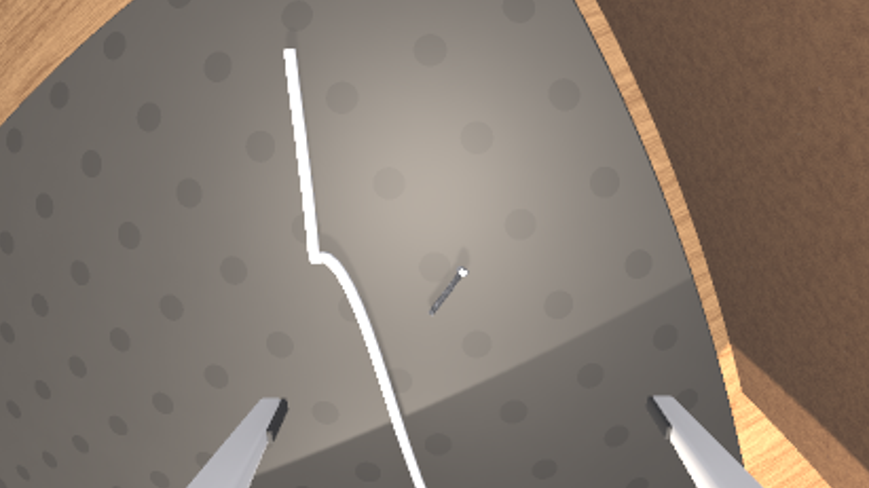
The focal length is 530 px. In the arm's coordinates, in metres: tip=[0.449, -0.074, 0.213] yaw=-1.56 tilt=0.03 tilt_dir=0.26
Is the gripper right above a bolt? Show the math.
Bolt: pixel (451, 286)
Spot straight below the gripper: (456, 263)
Error right in the picture ≈ -0.002 m
Error up in the picture ≈ -0.012 m
Picture right, in the arm's axes = (cos(yaw), sin(yaw)) = (cos(-1.56), sin(-1.56)) = (0.011, -1.000)
Picture up, in the arm's axes = (-sin(yaw), cos(yaw)) = (1.000, 0.011)
Move = error right × picture right + error up × picture up = -0.002 × (0.011, -1.000) + (-0.012) × (1.000, 0.011) = (-0.012, 0.002) m
Target = tip + move = (0.449, -0.074) + (-0.012, 0.002) = (0.437, -0.072) m
Distance to move = √((-0.012)² + 0.002²) = 0.012 m
Lined up (within 0.02 m)? 0.012 < 0.02, so yes
